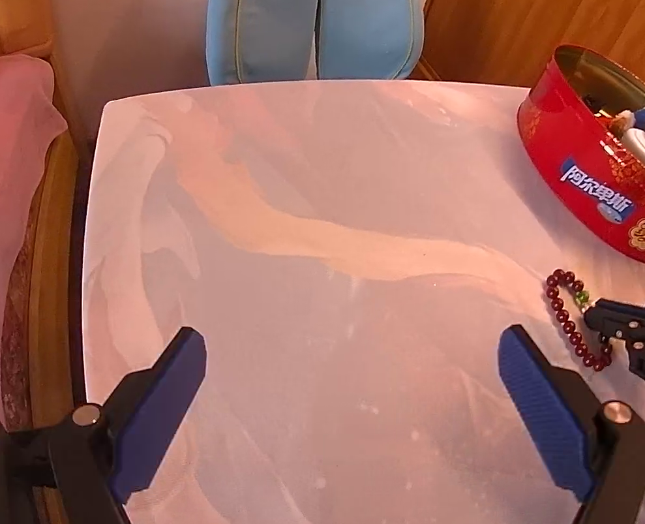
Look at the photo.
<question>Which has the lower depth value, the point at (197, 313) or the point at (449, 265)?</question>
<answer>The point at (197, 313) is closest.</answer>
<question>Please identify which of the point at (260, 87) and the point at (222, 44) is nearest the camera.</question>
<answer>Looks like the point at (260, 87).</answer>
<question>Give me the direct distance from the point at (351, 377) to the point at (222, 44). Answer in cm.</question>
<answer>Roughly 58.0 cm in a straight line.</answer>
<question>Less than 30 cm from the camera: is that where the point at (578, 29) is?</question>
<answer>no</answer>
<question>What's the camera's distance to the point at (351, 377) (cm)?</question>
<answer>Depth: 21.5 cm.</answer>
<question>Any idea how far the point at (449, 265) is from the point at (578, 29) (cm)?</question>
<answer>Roughly 69.1 cm in a straight line.</answer>
